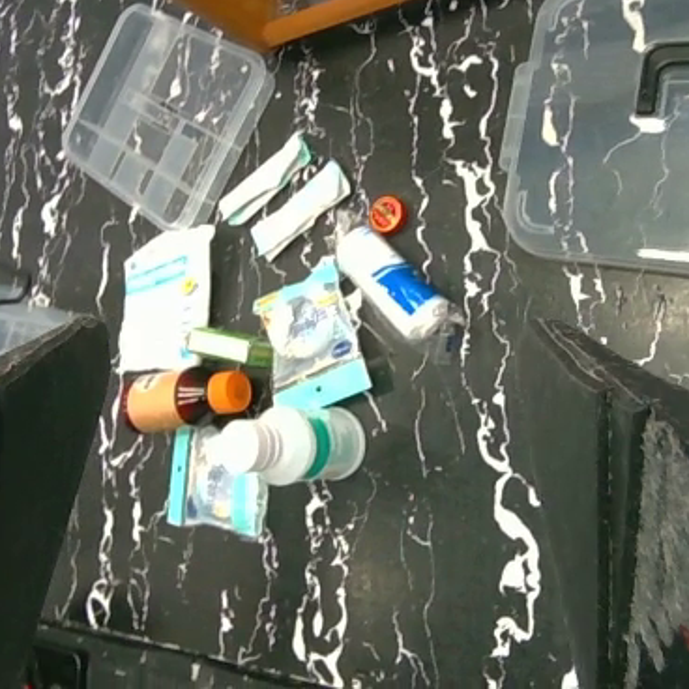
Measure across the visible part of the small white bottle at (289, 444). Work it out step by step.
Actual size: about 4.2 cm
Opposite edges: (289, 409), (289, 483)
Apparent size = 483 - 409 = 74 px
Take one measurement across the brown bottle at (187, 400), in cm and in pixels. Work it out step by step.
Actual size: about 3.8 cm
Opposite edges: (183, 371), (191, 424)
Apparent size = sqrt((191 - 183)^2 + (424 - 371)^2) = 54 px
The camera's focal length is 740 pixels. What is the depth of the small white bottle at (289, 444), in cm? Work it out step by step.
Depth = focal length * actual size / apparent size = 740 * 4.2 / 74 = 42.0 cm
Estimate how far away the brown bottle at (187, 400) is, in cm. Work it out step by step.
Depth = focal length * actual size / apparent size = 740 * 3.8 / 54 = 52.1 cm
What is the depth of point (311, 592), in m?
0.476
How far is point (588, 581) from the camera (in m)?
0.107
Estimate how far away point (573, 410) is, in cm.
11.3
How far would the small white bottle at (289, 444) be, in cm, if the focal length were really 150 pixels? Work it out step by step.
Depth = focal length * actual size / apparent size = 150 * 4.2 / 74 = 8.5 cm
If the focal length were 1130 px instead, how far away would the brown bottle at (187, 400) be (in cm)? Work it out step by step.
Depth = focal length * actual size / apparent size = 1130 * 3.8 / 54 = 79.5 cm
